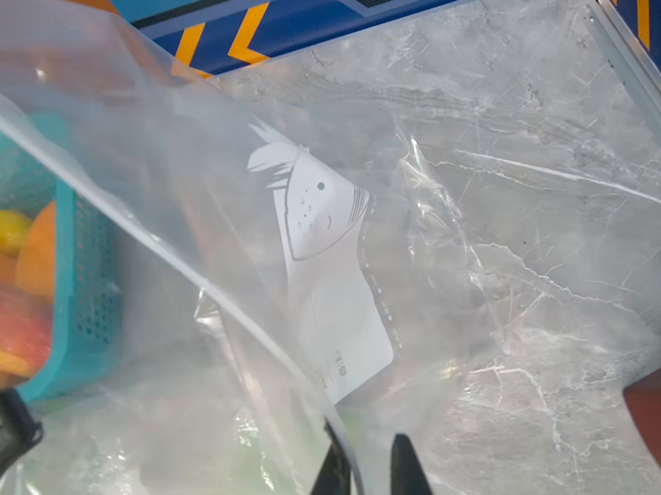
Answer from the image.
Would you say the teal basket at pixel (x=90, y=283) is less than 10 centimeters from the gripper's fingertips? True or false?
false
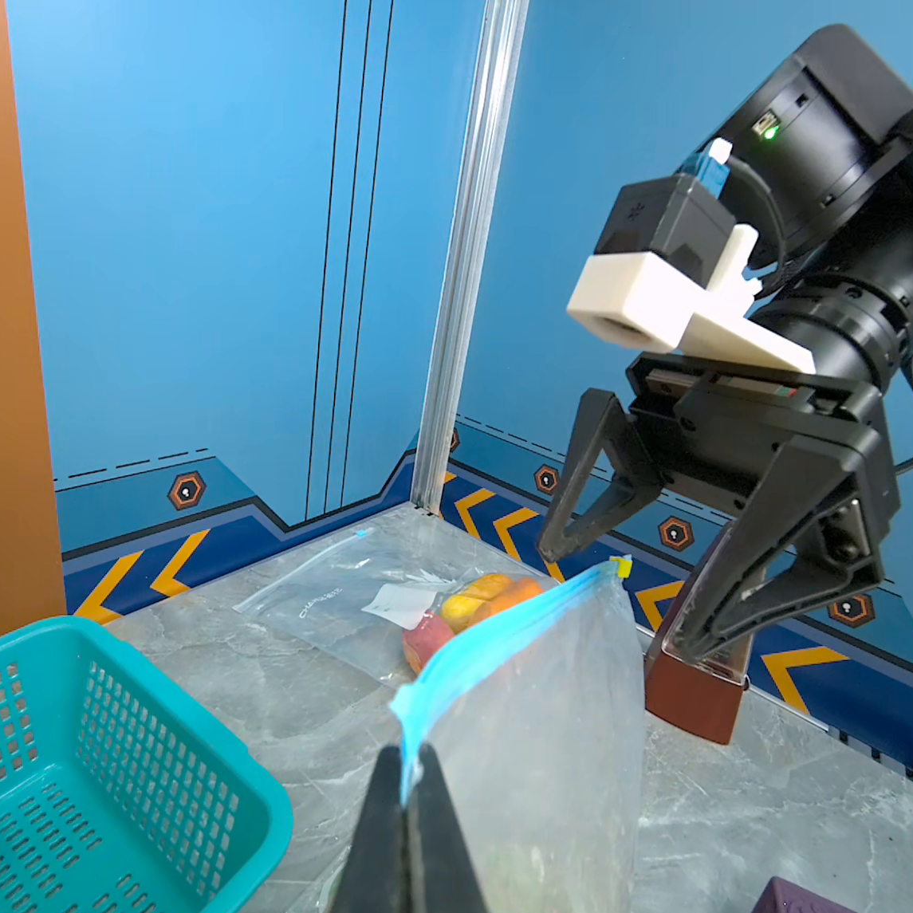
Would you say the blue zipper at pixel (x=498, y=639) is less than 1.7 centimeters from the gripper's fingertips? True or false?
false
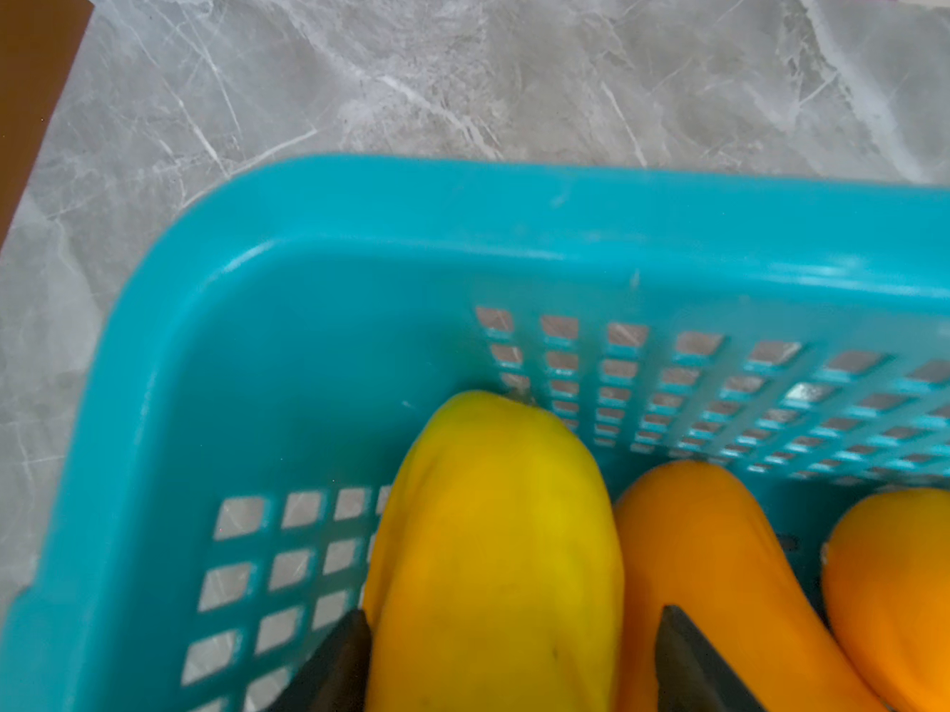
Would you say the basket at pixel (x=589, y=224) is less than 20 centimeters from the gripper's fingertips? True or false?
true
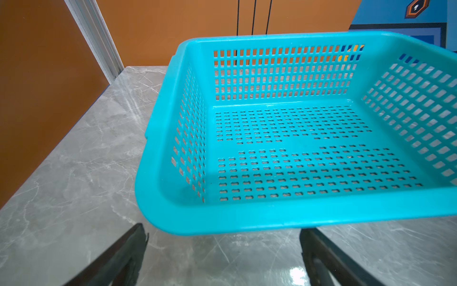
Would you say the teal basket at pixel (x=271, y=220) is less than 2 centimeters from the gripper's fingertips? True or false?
false
